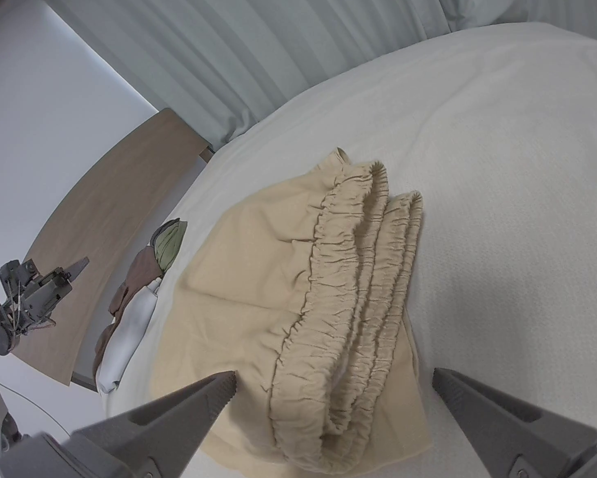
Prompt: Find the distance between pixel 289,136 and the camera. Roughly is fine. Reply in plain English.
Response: I'd estimate 48 centimeters.

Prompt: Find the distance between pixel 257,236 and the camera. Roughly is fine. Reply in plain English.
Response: I'd estimate 17 centimeters.

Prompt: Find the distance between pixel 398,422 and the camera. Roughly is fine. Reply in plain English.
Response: I'd estimate 6 centimeters.

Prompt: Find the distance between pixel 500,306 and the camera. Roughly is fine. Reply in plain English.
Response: I'd estimate 7 centimeters.

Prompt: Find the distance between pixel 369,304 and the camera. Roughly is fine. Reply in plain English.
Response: I'd estimate 9 centimeters.

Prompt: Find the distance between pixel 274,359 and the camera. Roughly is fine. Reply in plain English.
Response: I'd estimate 8 centimeters.

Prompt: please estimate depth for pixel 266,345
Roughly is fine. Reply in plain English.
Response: It's roughly 9 centimeters from the lens.

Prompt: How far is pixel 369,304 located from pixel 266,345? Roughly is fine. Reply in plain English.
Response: It comes to 5 centimeters.

